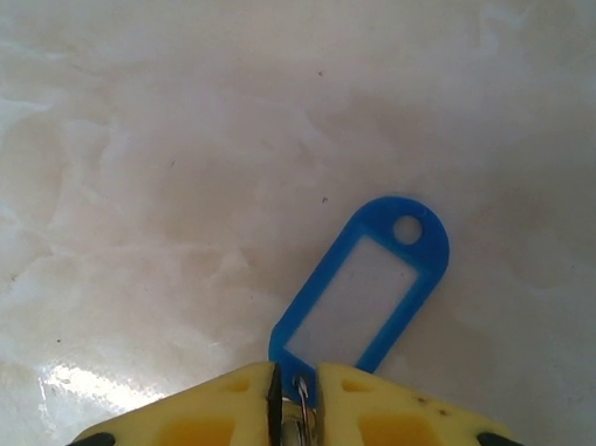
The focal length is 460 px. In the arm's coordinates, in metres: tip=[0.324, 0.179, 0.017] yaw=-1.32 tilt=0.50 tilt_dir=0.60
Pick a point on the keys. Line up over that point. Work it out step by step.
Keys: at (362, 300)
Spot straight below the gripper: (302, 373)
Error right in the image ≈ 0.012 m
Error up in the image ≈ 0.016 m
Image right, in the arm's axes = (cos(yaw), sin(yaw)) = (cos(-1.32), sin(-1.32)) = (0.248, -0.969)
Image up, in the arm's axes = (-sin(yaw), cos(yaw)) = (0.969, 0.248)
Move = error right * image right + error up * image up = 0.012 * (0.248, -0.969) + 0.016 * (0.969, 0.248) = (0.018, -0.008) m
Goal = tip + move = (0.324, 0.179) + (0.018, -0.008) = (0.342, 0.171) m
Length of the move = sqrt(0.018^2 + (-0.008)^2) = 0.01970 m
Lined up to begin with (within 0.02 m)? 0.01970 < 0.02, so yes
